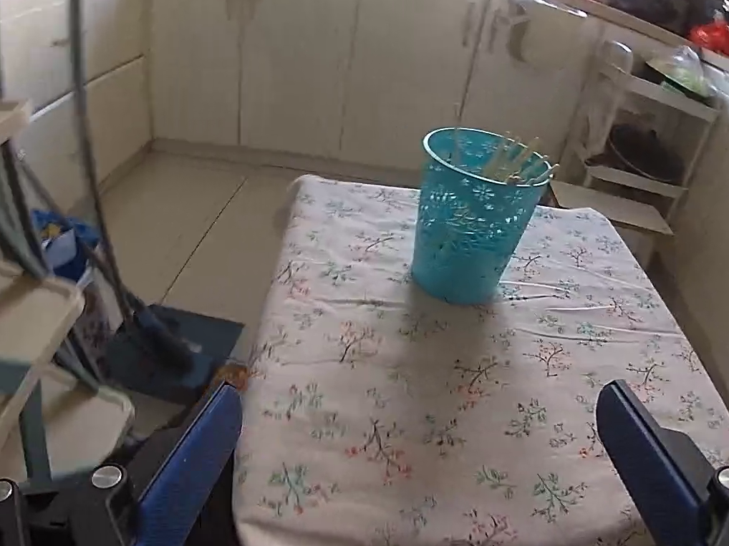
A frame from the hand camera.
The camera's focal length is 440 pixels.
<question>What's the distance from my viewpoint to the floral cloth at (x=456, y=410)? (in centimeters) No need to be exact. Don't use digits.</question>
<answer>Thirty-seven centimetres.</answer>
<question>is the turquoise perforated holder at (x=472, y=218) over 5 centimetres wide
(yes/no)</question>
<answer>Yes.</answer>
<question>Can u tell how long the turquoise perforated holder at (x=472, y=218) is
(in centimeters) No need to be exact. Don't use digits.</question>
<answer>Twenty centimetres.</answer>
